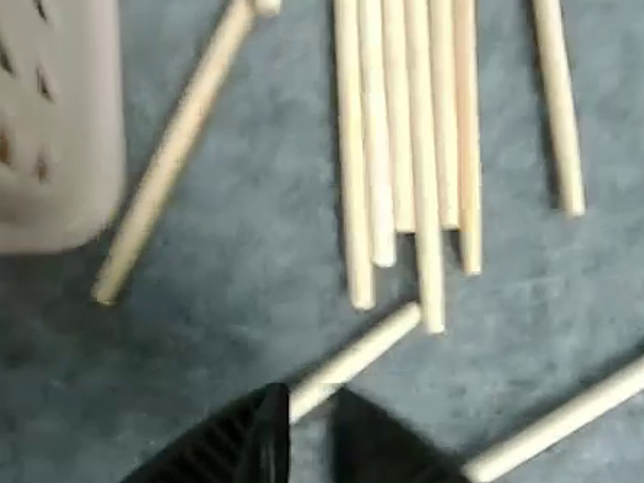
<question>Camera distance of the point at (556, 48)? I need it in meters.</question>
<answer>approximately 0.15 m</answer>
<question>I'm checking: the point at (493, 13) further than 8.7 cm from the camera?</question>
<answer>yes</answer>
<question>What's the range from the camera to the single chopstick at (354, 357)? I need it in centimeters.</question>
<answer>approximately 15 cm</answer>
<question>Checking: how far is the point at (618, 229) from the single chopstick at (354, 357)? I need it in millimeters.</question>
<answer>approximately 69 mm</answer>
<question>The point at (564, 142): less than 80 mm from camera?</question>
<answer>no</answer>
